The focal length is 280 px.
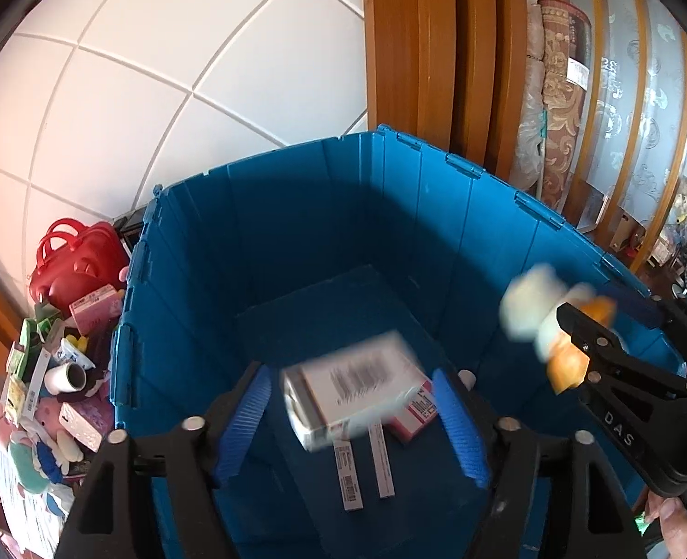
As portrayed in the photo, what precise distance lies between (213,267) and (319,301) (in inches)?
8.09

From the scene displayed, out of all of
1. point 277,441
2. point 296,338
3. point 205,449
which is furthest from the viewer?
point 296,338

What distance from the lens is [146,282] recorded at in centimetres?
21.0

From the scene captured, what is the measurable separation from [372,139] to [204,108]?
1.477ft

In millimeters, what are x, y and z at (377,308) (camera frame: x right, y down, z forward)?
(61, 51, 503)

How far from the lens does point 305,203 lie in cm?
45.5

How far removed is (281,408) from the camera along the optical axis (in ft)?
1.274

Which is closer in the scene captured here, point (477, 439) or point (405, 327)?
point (477, 439)

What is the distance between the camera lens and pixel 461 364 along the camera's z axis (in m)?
0.386

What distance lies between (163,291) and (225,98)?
55.7cm

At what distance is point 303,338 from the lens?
0.477 m

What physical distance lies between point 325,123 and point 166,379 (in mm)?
681

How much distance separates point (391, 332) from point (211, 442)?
0.416 metres

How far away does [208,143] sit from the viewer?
24.03 inches

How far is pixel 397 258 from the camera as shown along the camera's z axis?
1.578ft

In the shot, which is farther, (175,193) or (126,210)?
(126,210)

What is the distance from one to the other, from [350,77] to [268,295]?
0.553 meters

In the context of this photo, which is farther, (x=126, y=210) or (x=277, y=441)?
(x=126, y=210)

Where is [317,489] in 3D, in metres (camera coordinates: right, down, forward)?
(-0.036, 0.276, 0.298)

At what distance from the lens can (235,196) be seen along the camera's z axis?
40.0cm

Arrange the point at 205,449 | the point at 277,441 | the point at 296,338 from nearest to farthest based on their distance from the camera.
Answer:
the point at 205,449
the point at 277,441
the point at 296,338

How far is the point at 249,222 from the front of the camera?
1.425ft

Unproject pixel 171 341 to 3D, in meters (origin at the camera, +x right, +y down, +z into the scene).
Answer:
(-0.154, 0.054, 0.215)
